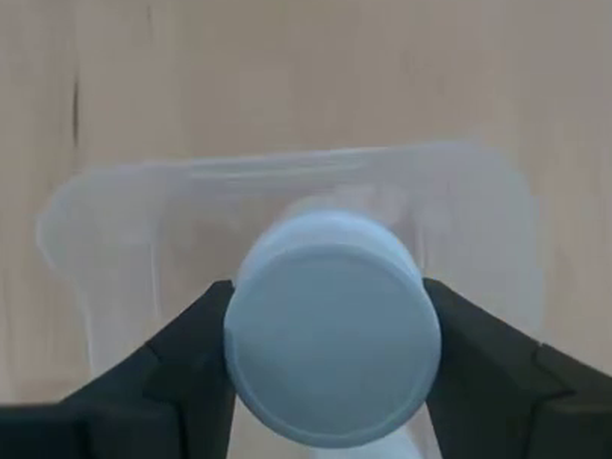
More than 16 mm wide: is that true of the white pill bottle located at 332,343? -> yes
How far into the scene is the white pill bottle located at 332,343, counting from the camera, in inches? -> 3.2 in
